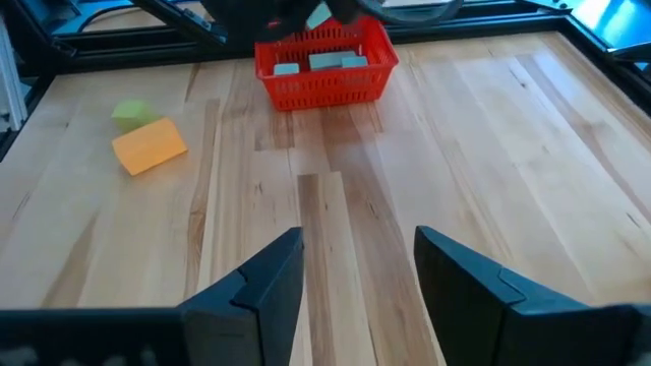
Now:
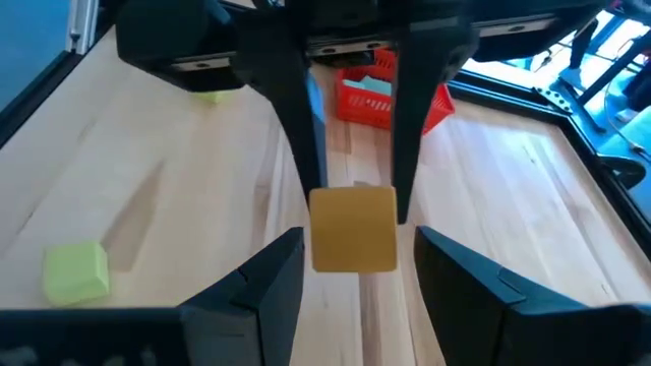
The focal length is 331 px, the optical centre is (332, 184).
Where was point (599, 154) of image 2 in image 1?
[612, 48]
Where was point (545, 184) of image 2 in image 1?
[542, 109]
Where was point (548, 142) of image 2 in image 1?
[544, 55]
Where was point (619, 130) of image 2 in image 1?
out of view
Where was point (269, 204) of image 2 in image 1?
[204, 229]
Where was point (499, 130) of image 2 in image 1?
[478, 61]
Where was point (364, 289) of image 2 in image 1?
[313, 297]
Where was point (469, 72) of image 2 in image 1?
[431, 6]
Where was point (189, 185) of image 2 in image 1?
[122, 232]
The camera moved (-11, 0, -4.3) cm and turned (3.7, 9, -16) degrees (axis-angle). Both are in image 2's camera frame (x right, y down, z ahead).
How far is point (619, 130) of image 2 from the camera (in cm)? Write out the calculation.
In image 1: out of view, so can't triangulate
Depth ≈ 281.3 cm
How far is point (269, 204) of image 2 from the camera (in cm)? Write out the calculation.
In image 1: (204, 229)
Lens distortion: small
Corrected for the turn = (204, 229) rotated by (-3.7, -9, 16) degrees = (128, 207)
Disparity in x = 128 - 269 = -141 px
Pixels from centre = 128 - 332 = -204 px
Depth = (focal length × move right - pixels from centre × move ahead) / disparity = (331 × (-11) - (-204) × (-4.3)) / (-141) = (-3641 - 877.2) / (-141) = -4518.2 / (-141) = 32.0 cm
